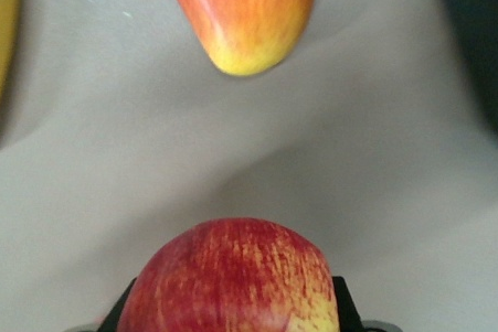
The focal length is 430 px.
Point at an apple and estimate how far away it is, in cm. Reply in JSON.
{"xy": [230, 312], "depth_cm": 10.1}
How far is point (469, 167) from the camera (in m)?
0.24
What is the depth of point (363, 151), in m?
0.23
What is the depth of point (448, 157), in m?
0.24
